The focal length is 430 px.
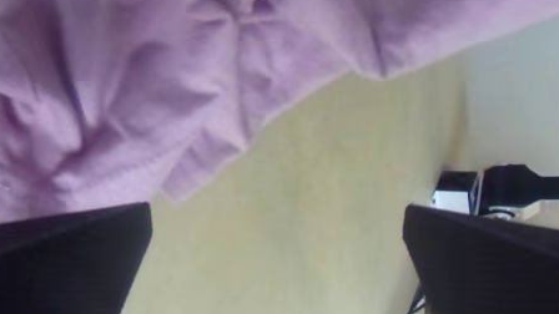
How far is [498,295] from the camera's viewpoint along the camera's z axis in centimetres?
7.0

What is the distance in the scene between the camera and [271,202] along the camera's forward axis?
0.267 metres

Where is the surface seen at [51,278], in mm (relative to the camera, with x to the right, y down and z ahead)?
(-38, 22, 64)

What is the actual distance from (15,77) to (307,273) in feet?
0.797

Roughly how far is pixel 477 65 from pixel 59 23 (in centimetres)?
116.4

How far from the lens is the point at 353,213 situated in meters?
0.369

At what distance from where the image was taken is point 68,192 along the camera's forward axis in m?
0.143

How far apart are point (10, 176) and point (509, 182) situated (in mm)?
575

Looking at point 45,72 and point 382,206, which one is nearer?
point 45,72

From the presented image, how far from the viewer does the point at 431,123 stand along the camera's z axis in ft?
1.857

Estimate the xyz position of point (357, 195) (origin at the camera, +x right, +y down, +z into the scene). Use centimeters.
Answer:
(6.8, 3.4, 37.4)

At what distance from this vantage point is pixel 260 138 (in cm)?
25.3

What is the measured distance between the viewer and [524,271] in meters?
0.063

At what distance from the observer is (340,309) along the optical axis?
0.358 m

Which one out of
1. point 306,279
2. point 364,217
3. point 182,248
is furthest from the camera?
point 364,217

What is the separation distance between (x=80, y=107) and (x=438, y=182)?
22.00 inches

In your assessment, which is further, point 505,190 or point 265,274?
point 505,190

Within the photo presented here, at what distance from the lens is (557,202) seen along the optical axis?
0.496 metres

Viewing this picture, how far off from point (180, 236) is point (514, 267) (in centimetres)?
16.7

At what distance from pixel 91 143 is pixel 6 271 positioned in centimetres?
10.1

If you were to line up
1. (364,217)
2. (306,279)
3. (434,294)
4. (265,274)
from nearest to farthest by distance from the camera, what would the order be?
(434,294) → (265,274) → (306,279) → (364,217)

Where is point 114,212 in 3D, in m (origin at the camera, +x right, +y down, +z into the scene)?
(-0.036, 0.013, 0.088)

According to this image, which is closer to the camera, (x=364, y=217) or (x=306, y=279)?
(x=306, y=279)
